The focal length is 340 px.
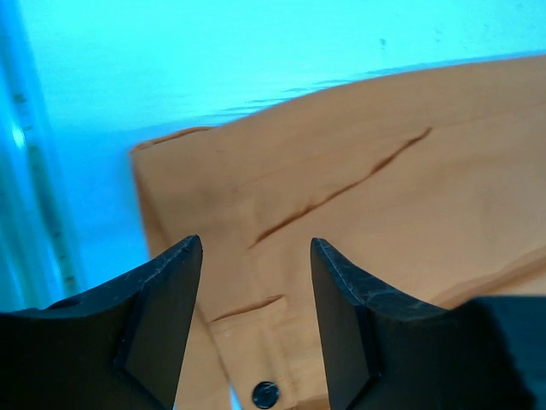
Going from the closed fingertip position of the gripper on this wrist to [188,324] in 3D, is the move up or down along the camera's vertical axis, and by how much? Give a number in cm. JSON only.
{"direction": "down", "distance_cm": 2.8}

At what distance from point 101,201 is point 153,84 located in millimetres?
77

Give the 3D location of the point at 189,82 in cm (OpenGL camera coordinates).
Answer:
(-4.6, 7.6, -20.1)

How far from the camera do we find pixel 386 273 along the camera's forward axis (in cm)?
26.3

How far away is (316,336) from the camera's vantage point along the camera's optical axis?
255 mm

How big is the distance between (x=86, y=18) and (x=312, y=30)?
5.21 inches

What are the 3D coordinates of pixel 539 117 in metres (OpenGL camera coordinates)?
(0.223, 0.074, -0.270)

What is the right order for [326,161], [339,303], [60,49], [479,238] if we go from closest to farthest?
[339,303], [60,49], [326,161], [479,238]

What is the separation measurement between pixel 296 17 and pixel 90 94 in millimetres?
132

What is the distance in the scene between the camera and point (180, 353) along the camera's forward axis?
4.75 inches

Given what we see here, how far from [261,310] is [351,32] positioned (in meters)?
0.199

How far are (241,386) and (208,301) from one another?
0.071 metres

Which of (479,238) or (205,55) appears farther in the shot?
(479,238)

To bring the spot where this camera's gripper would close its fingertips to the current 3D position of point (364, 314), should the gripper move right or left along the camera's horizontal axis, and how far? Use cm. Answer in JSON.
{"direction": "right", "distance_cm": 2.6}

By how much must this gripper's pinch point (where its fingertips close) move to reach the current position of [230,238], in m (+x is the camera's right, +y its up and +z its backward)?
(-0.018, -0.004, -0.074)

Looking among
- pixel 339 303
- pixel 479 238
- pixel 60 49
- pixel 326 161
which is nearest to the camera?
pixel 339 303

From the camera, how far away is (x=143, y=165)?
0.616 ft

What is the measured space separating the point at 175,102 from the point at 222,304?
0.136m

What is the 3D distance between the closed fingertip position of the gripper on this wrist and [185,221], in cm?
7.0

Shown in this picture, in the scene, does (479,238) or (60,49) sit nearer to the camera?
(60,49)

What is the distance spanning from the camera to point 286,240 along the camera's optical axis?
23.5 cm

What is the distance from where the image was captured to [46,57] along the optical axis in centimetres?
18.1

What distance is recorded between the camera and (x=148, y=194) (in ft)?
0.634

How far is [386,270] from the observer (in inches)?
10.34

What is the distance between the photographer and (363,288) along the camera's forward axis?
8.8 cm

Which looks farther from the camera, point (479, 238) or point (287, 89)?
point (479, 238)

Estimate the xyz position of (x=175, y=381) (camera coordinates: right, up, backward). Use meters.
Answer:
(-0.031, -0.059, -0.114)
